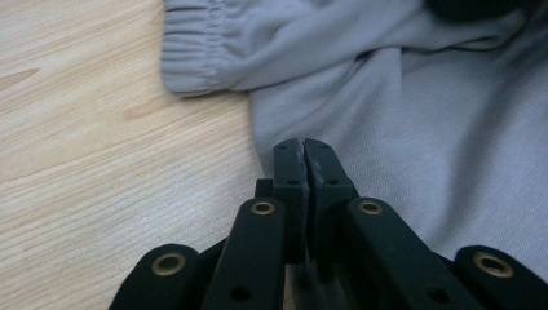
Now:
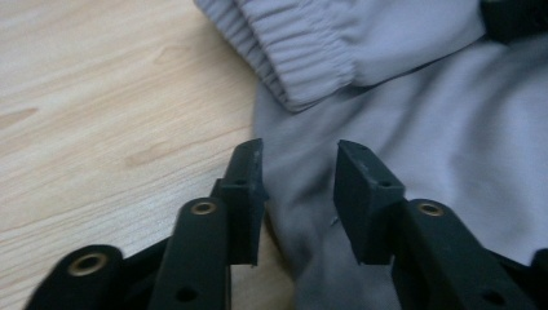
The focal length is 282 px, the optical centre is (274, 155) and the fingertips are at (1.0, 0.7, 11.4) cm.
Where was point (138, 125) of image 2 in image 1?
[136, 82]
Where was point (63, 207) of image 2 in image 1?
[67, 157]
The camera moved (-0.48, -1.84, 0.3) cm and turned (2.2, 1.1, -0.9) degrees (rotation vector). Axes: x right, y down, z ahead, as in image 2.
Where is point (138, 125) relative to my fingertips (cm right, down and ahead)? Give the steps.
Same point in image 1: (136, 82)
Lens distortion: small
Without the rotation = (136, 82) rotated by (-2.2, -1.1, 0.9) degrees = (132, 91)
Disparity in y = 91 - 125 = -34 px
Pixels from centre = 91 - 155 = -64 px
Depth = (focal length * move down - pixels from centre * move ahead) / disparity = (282 * (-1.84) - (-64) * 0.3) / (-34) = (-518.88 - (-19.2)) / (-34) = -499.68 / (-34) = 14.7 cm
Right of the camera = (x - centre x) * depth / focal length = (138 - 274) * 14.7 / 282 = -7.1 cm
Down from the camera = (y - centre y) * depth / focal length = (125 - 155) * 14.7 / 282 = -1.6 cm
Offset = (right, down, depth) - fingertips = (-7.1, -1.6, 14.7) - (1.0, 0.7, 11.4) = (-8.1, -2.3, 3.3) cm
Between the fingers? no
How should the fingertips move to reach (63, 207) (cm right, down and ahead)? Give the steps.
Same point in image 1: (67, 157)
Lens distortion: small
Without the rotation = (67, 157) rotated by (-2.2, -1.1, 0.9) degrees = (58, 165)
Disparity in y = 165 - 207 = -42 px
Pixels from centre = 165 - 155 = 10 px
Depth = (focal length * move down - pixels from centre * move ahead) / disparity = (282 * (-1.84) - 10 * 0.3) / (-42) = (-518.88 - 3) / (-42) = -521.88 / (-42) = 12.4 cm
Right of the camera = (x - centre x) * depth / focal length = (63 - 274) * 12.4 / 282 = -9.3 cm
Down from the camera = (y - centre y) * depth / focal length = (207 - 155) * 12.4 / 282 = 2.3 cm
Offset = (right, down, depth) - fingertips = (-9.3, 2.3, 12.4) - (1.0, 0.7, 11.4) = (-10.3, 1.6, 1.0) cm
Between the fingers? no
